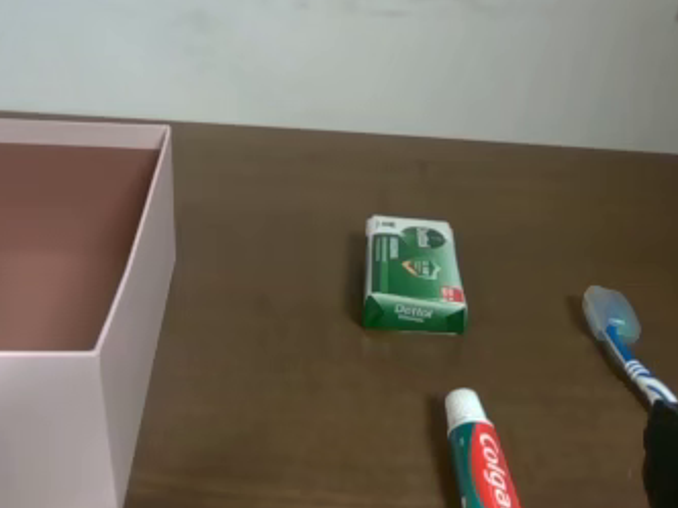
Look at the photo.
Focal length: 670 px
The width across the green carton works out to five centimetres.
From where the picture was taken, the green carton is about thirty-seven centimetres away.
